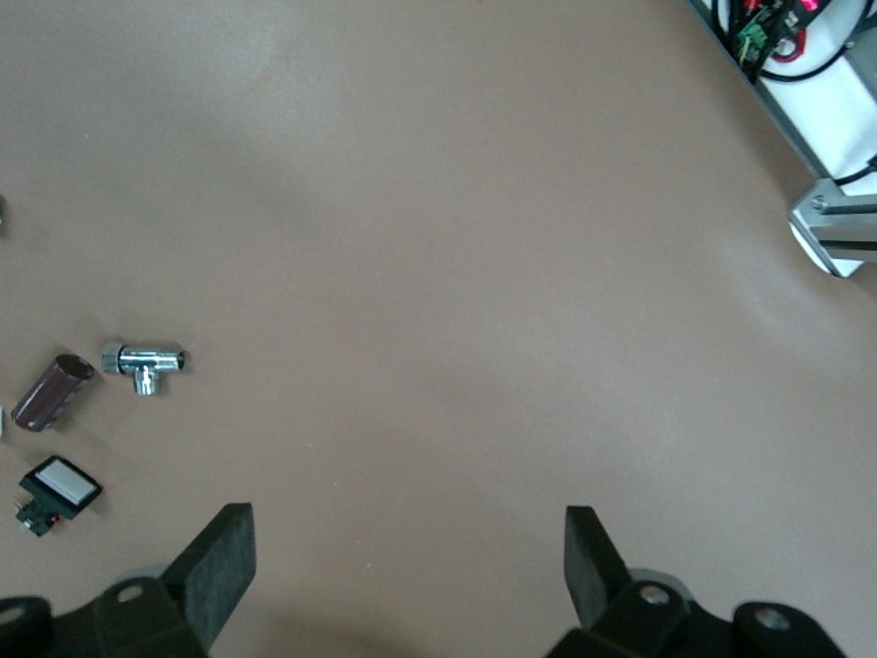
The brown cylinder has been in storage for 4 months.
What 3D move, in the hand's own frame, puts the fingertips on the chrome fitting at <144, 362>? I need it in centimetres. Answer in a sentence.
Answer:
It's 22.8 centimeters left, 1.7 centimeters up and 26.0 centimeters forward.
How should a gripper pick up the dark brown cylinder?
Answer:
Grip gently across its sides.
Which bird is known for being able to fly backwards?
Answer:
The hummingbird can fly backwards.
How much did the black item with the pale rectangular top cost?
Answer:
The photo can't tell us that.
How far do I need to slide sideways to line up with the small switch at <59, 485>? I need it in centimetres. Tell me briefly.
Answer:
Approximately 30.4 centimeters left.
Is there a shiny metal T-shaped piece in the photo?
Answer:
Yes, there is.
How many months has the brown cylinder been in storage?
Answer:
4 months
